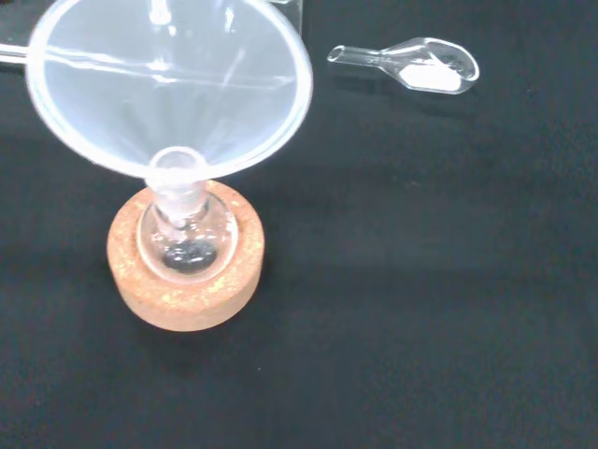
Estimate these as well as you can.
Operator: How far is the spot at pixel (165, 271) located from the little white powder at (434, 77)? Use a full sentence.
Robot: The real-world distance between the spot at pixel (165, 271) and the little white powder at (434, 77) is approximately 9.8in.
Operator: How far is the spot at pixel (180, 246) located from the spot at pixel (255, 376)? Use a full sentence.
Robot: The real-world distance between the spot at pixel (180, 246) and the spot at pixel (255, 376) is approximately 3.1in.
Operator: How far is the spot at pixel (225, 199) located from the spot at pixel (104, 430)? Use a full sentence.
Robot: The real-world distance between the spot at pixel (225, 199) and the spot at pixel (104, 430) is approximately 5.1in.
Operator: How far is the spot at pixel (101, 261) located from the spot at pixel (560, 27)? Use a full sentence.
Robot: The real-world distance between the spot at pixel (101, 261) and the spot at pixel (560, 27) is approximately 15.7in.
